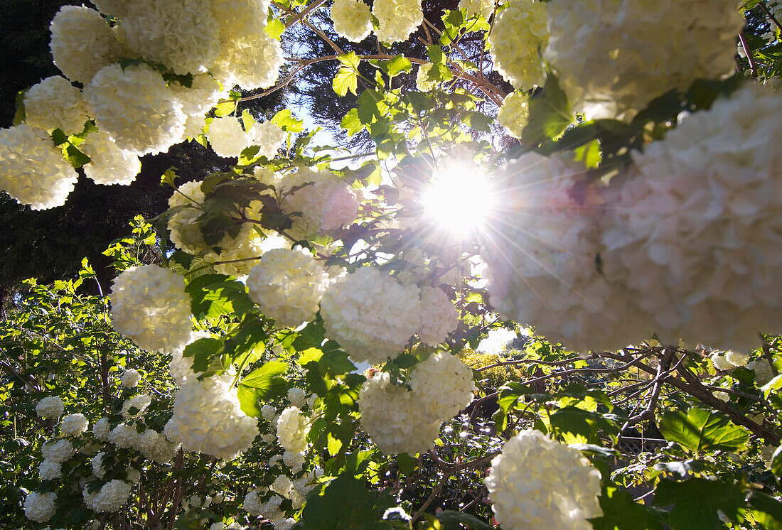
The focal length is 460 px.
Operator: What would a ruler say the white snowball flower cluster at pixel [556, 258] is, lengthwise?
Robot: 84 mm
